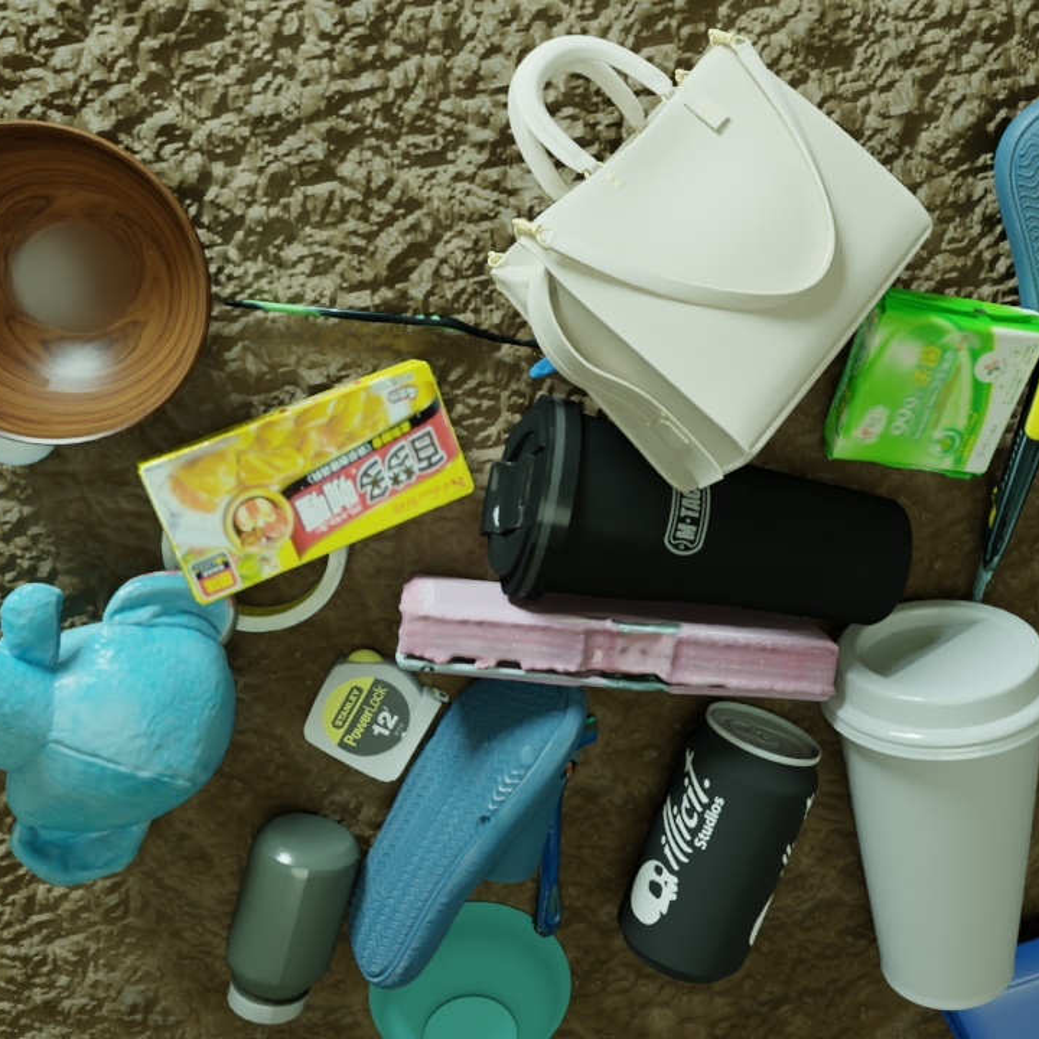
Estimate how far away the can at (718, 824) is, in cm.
76.5
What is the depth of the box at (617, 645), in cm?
71.8
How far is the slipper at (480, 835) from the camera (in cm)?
73.7
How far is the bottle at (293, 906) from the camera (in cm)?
74.7
